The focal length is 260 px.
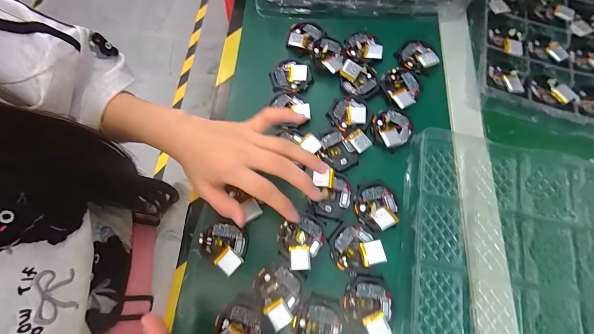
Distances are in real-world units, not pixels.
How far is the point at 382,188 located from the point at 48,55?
0.357 metres

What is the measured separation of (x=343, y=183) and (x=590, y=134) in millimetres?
305

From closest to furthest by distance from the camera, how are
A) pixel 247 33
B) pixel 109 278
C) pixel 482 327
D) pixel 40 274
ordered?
pixel 40 274 → pixel 482 327 → pixel 109 278 → pixel 247 33

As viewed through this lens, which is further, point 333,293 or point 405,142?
point 405,142

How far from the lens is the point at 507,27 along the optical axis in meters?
0.365

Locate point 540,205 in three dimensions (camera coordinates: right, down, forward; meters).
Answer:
(0.269, 0.043, 0.289)

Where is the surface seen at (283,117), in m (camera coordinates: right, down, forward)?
(-0.013, -0.048, 0.253)

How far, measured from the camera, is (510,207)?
0.288m

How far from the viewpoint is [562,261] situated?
0.274m

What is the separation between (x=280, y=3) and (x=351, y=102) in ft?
0.581

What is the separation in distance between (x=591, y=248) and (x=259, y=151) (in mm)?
360

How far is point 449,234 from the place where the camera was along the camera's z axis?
27.7 centimetres

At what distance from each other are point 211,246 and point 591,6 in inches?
24.47

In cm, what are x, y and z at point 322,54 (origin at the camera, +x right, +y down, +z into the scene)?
(3.4, -14.8, 34.2)

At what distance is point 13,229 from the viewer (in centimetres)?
17.8

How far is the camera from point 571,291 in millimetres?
266

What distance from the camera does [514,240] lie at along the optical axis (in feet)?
0.917

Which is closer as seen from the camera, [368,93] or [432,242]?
[432,242]

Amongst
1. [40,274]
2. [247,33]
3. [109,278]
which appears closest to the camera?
[40,274]

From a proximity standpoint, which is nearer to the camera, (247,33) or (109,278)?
(109,278)

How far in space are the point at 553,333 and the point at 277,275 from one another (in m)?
0.273

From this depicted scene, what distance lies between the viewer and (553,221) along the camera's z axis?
28.3 cm

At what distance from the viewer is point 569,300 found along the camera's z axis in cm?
26.3
